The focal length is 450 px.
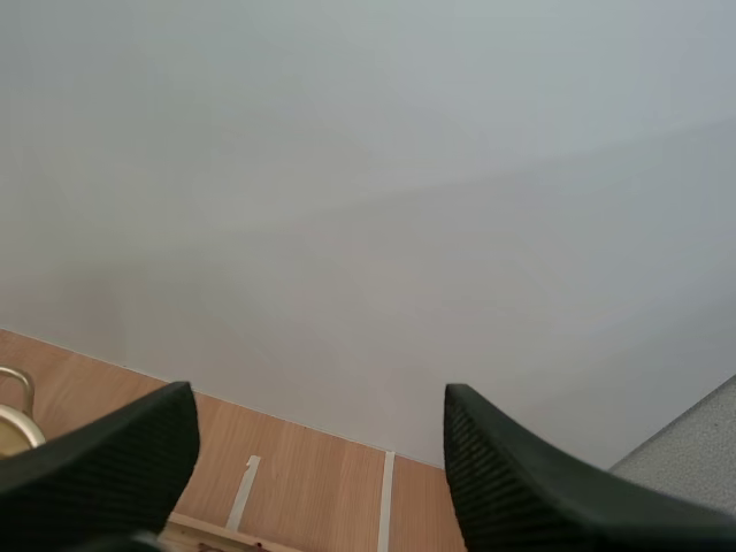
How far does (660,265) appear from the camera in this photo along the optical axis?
1.227ft

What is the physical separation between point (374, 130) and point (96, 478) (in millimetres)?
296

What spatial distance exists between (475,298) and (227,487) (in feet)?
1.09

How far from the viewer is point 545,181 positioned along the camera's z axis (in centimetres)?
33.9

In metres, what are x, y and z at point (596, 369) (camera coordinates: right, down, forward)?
(0.233, 0.092, 0.457)

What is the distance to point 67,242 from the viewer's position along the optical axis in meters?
0.43

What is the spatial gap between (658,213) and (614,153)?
2.64 inches

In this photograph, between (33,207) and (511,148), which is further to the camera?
(33,207)

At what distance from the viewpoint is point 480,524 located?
8.6cm

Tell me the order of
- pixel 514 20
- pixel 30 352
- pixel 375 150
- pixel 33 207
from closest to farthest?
pixel 514 20 → pixel 375 150 → pixel 33 207 → pixel 30 352

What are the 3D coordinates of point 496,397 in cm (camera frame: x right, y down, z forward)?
(14.0, 13.1, 49.7)

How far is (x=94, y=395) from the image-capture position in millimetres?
502

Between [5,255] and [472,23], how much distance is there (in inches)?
19.30

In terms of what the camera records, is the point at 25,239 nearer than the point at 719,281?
No

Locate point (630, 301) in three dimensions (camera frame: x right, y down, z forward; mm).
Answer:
(235, 19, 400)

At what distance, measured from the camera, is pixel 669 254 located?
367mm

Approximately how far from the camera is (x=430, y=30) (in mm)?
285

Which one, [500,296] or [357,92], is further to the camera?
[500,296]

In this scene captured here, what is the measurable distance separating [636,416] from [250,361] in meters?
0.44

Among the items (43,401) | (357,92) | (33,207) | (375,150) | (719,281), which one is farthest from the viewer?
(43,401)

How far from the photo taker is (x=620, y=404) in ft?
1.59

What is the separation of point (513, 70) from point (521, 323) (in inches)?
9.11

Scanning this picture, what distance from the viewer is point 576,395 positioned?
1.583 ft
